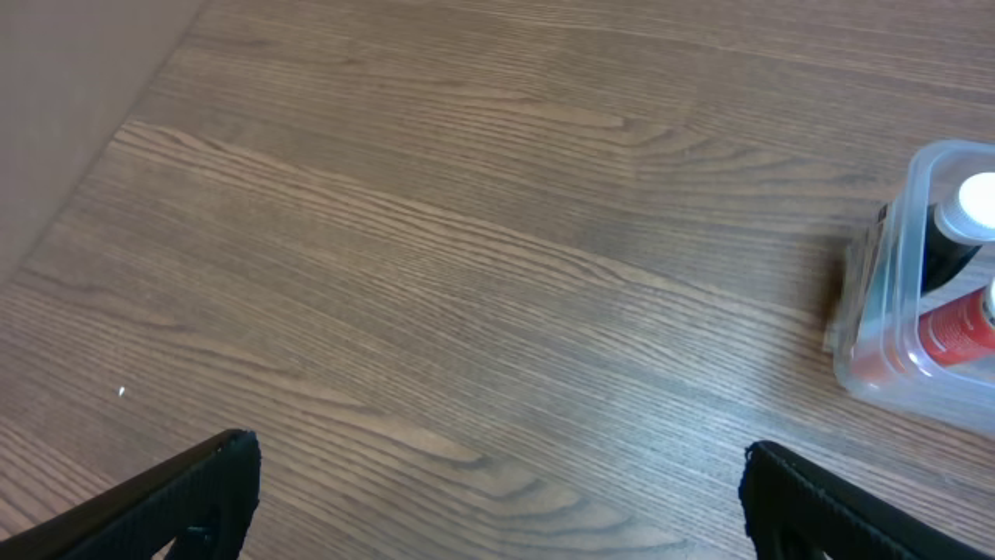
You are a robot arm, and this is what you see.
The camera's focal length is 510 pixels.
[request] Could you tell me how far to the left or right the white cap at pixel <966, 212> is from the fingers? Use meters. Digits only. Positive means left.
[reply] -0.217
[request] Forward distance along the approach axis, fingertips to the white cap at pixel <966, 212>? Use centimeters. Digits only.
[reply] 15.3
